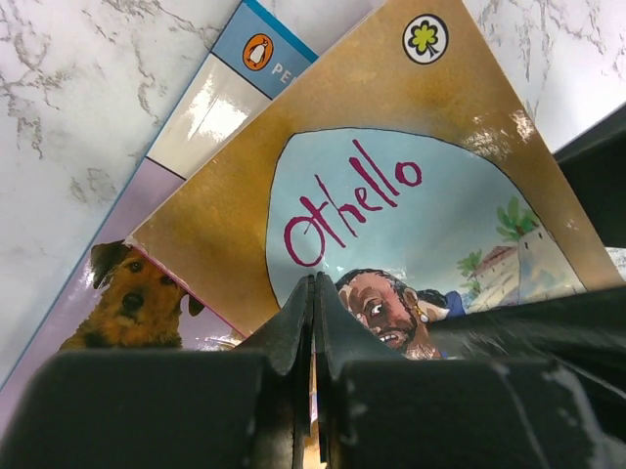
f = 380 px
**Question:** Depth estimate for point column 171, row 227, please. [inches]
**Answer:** Roughly 5.1 inches from the viewpoint.

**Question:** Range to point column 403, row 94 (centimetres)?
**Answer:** Around 13.2 centimetres.

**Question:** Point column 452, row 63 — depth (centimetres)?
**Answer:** About 12.9 centimetres from the camera.

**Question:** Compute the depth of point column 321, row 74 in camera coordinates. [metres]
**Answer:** Looks like 0.129 metres.

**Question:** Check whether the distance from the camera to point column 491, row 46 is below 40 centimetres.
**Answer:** Yes

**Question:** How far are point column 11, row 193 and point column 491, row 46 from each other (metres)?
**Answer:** Around 0.196 metres, point to point.

